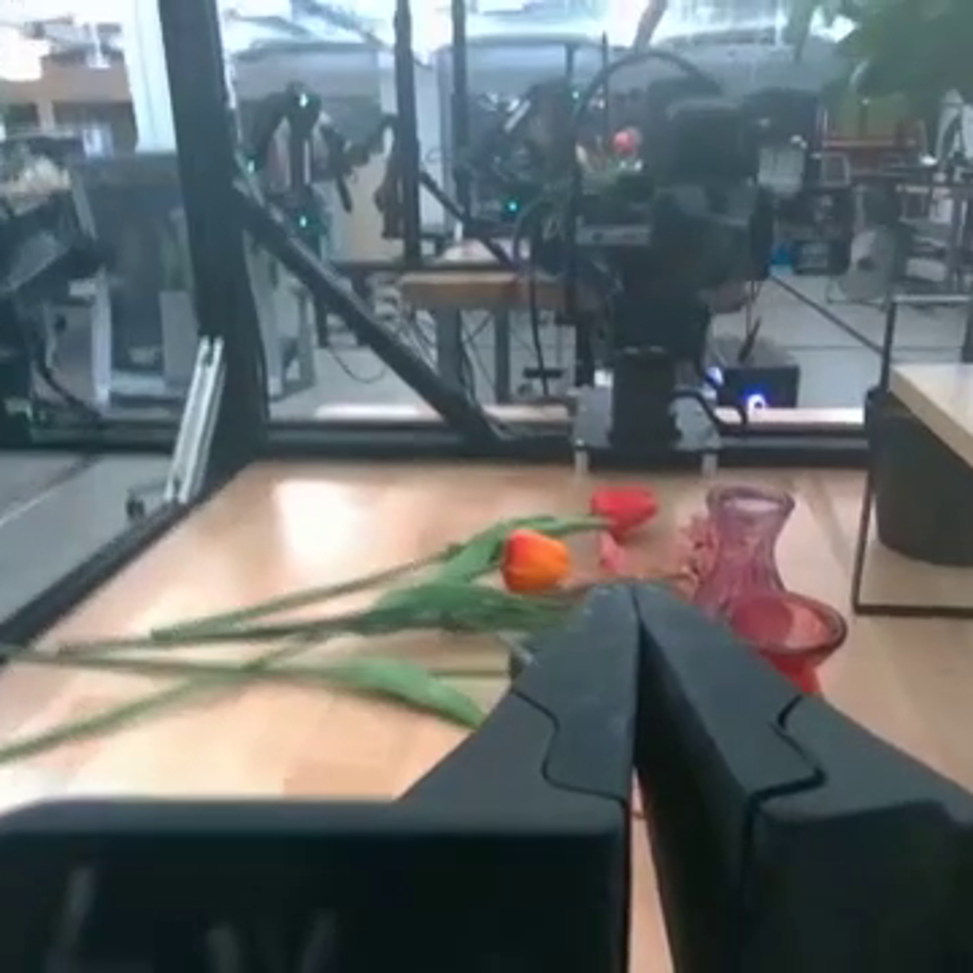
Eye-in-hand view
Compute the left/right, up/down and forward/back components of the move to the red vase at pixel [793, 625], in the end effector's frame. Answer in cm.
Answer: You'd move 7 cm to the right, 9 cm down and 16 cm forward.
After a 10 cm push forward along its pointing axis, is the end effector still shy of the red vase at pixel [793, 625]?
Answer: yes
